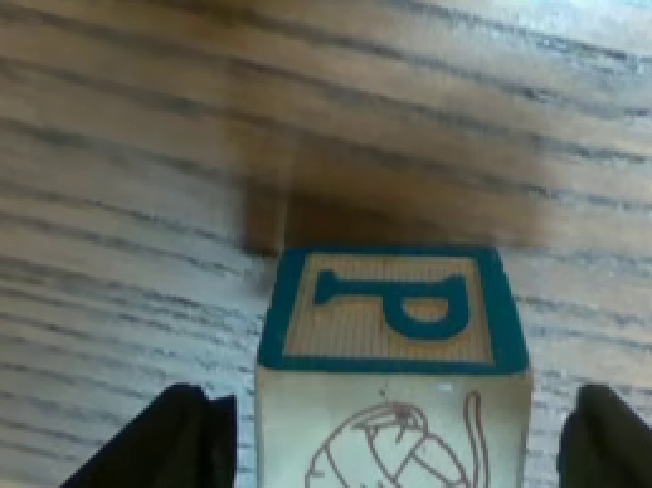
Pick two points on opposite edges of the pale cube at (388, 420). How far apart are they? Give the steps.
Actual size ≈ 2.9 cm
Endpoints: (255, 420), (527, 420)
Size in pixels = 527 − 255 = 272 px
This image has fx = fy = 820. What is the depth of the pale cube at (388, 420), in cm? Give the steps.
Depth = focal length × actual size / size in pixels = 820 × 2.9 / 272 = 8.7 cm
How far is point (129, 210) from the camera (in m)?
0.111
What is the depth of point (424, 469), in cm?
8.6
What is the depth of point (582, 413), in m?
0.086
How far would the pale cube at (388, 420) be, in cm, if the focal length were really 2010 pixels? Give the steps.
Depth = focal length × actual size / size in pixels = 2010 × 2.9 / 272 = 21.4 cm
